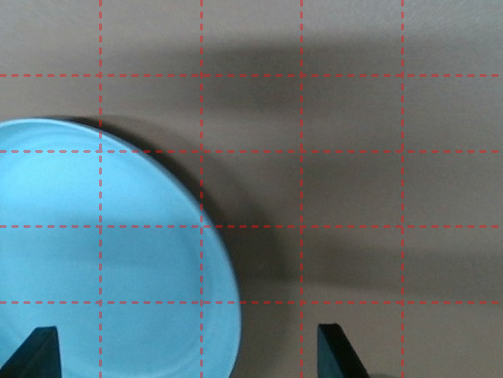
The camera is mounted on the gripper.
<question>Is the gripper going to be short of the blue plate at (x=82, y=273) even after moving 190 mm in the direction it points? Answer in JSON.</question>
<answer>{"estimate": false}</answer>
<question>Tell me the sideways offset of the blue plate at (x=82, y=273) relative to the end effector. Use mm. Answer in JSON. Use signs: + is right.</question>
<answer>{"right_mm": -74}</answer>
